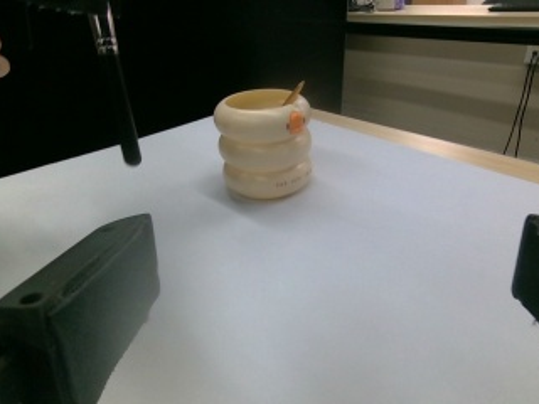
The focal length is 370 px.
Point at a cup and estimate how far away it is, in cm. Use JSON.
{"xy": [266, 147], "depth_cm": 36.7}
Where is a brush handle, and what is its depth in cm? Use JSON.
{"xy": [120, 93], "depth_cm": 23.3}
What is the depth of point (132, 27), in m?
0.84
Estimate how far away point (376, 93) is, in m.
1.71
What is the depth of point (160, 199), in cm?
41.2
